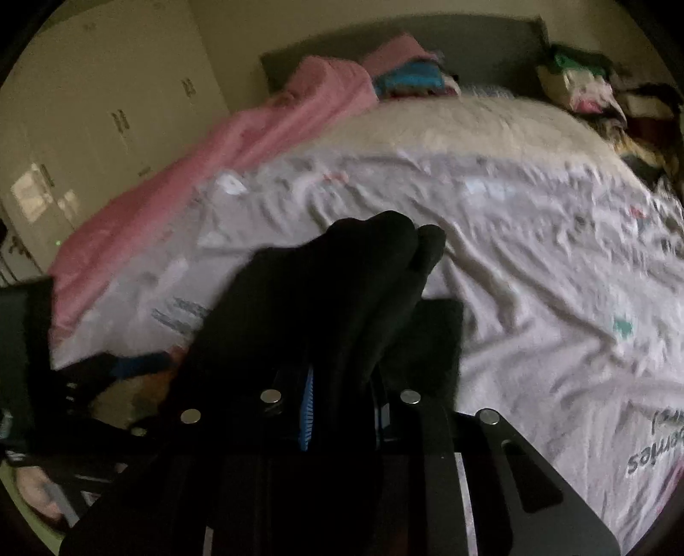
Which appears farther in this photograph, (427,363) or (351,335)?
(427,363)

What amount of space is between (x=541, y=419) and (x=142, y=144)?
2585 mm

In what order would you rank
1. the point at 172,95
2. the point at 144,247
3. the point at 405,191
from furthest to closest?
the point at 172,95
the point at 144,247
the point at 405,191

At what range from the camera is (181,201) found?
603 millimetres

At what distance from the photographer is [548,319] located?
0.179m

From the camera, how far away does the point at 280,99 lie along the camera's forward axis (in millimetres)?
1100

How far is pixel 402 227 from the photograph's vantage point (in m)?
0.134

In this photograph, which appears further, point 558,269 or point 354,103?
point 354,103

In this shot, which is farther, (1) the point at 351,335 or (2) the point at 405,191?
(2) the point at 405,191

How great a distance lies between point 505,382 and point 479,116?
952mm

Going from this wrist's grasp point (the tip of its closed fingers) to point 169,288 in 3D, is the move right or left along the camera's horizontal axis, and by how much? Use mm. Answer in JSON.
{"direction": "left", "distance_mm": 277}

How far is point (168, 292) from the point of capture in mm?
355

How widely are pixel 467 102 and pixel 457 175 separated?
0.920 m

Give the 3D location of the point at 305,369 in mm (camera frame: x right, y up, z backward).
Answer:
(-12, -31, -88)

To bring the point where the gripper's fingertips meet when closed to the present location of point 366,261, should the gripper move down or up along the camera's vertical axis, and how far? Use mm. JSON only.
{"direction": "up", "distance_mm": 45}

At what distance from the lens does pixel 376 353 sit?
3.84 inches

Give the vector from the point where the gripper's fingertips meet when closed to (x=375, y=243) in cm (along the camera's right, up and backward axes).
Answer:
(1.6, 5.4, 0.6)

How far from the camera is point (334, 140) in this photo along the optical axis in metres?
0.774

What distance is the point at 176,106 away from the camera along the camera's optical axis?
1.669m

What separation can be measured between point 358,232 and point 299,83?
1.298 meters

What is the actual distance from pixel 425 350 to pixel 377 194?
300 mm

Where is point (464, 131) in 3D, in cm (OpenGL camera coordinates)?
(35.8, 43.2, -60.9)

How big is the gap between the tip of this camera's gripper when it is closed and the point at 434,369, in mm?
58

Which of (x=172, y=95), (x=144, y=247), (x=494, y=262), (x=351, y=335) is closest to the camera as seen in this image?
(x=351, y=335)

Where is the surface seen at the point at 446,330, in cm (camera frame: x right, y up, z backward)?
(7.0, -3.3, -16.0)

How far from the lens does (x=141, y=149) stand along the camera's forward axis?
4.978 ft

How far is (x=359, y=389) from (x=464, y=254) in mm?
218
